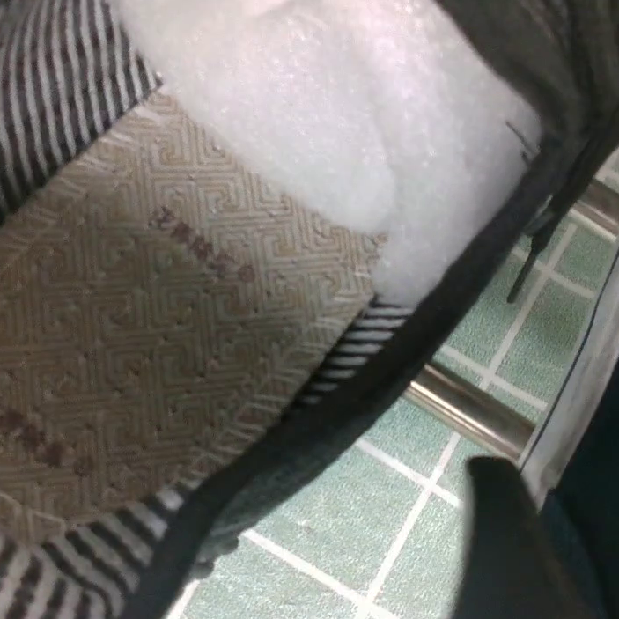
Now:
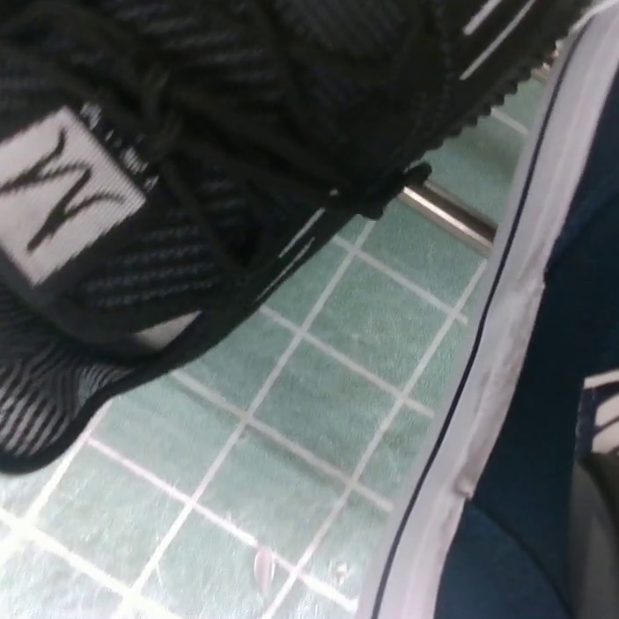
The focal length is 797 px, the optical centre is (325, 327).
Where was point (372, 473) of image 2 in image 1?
out of view
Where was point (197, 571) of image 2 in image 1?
out of view
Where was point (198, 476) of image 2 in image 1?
out of view
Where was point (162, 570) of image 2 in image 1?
out of view
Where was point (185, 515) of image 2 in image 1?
out of view
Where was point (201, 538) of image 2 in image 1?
out of view
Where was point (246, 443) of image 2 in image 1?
out of view
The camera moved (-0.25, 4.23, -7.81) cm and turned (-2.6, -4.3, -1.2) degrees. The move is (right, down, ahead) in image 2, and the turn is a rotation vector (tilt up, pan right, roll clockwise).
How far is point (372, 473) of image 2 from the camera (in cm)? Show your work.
In image 1: out of view, so can't triangulate
Estimated depth ~ 31.3 cm
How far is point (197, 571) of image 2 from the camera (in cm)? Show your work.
In image 1: out of view, so can't triangulate
Estimated depth ~ 30.5 cm
